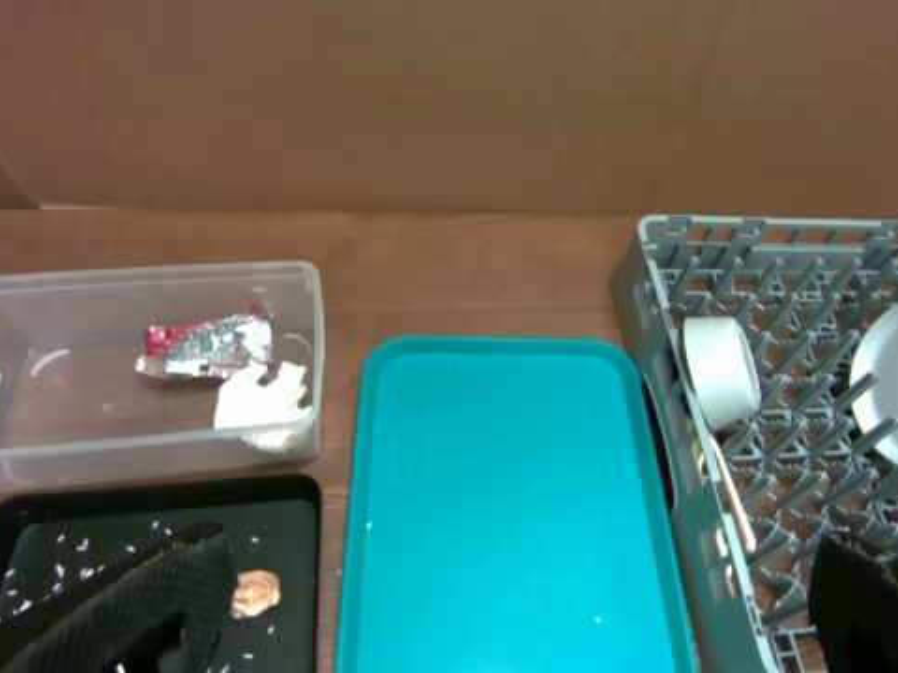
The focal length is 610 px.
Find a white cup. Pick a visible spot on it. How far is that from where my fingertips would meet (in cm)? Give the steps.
Where the fingertips would meet: pixel (517, 553), depth ≈ 9.5 cm
White cup: pixel (719, 357), depth ≈ 56.9 cm
Ahead = object depth - fingertip depth = 56.9 - 9.5 = 47.4 cm
Right of the fingertips ≈ 18.4 cm
Down from the fingertips ≈ -1.5 cm
Straight-line distance = √(ahead² + right² + down²) = √(47.4² + 18.4² + (-1.5)²) = 50.9 cm
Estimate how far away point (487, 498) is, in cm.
59.3
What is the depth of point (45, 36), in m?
0.594
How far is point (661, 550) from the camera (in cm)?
57.8
